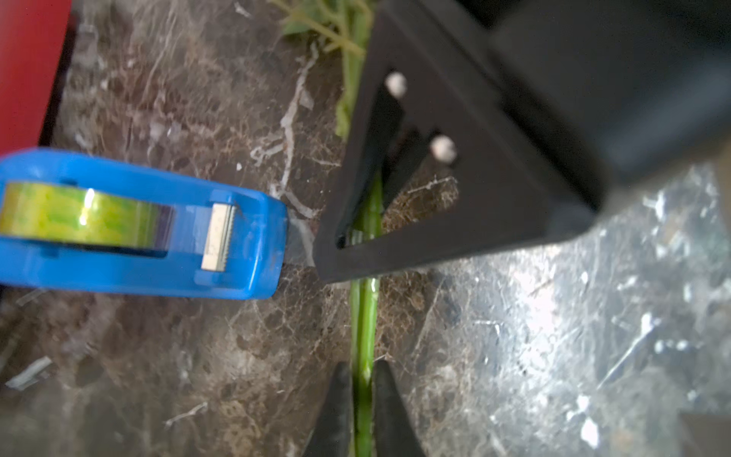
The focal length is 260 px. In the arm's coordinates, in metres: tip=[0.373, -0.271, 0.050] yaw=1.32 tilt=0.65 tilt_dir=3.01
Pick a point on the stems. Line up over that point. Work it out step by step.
Stems: at (363, 317)
Where the gripper would land: (362, 372)
Error right in the image ≈ 0.002 m
Error up in the image ≈ 0.020 m
Image right, in the arm's axes = (cos(yaw), sin(yaw)) = (cos(1.32), sin(1.32)) = (0.248, 0.969)
Image up, in the arm's axes = (-sin(yaw), cos(yaw)) = (-0.969, 0.248)
Move = error right × image right + error up × image up = 0.002 × (0.248, 0.969) + 0.020 × (-0.969, 0.248) = (-0.019, 0.007) m
New position = tip + move = (0.373, -0.271) + (-0.019, 0.007) = (0.354, -0.264) m
Distance to move = √((-0.019)² + 0.007²) = 0.02025 m
Lined up before moving (within 0.02 m)? 0.02025 ≥ 0.02, so no
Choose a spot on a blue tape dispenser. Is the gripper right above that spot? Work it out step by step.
Blue tape dispenser: at (159, 224)
Where the gripper would land: (362, 372)
Error right in the image ≈ -0.090 m
Error up in the image ≈ 0.054 m
Image right, in the arm's axes = (cos(yaw), sin(yaw)) = (cos(1.32), sin(1.32)) = (0.248, 0.969)
Image up, in the arm's axes = (-sin(yaw), cos(yaw)) = (-0.969, 0.248)
Move = error right × image right + error up × image up = -0.090 × (0.248, 0.969) + 0.054 × (-0.969, 0.248) = (-0.075, -0.074) m
New position = tip + move = (0.373, -0.271) + (-0.075, -0.074) = (0.298, -0.345) m
Distance to move = √((-0.075)² + (-0.074)²) = 0.105 m
Lined up (within 0.02 m)? 0.105 ≥ 0.02, so no
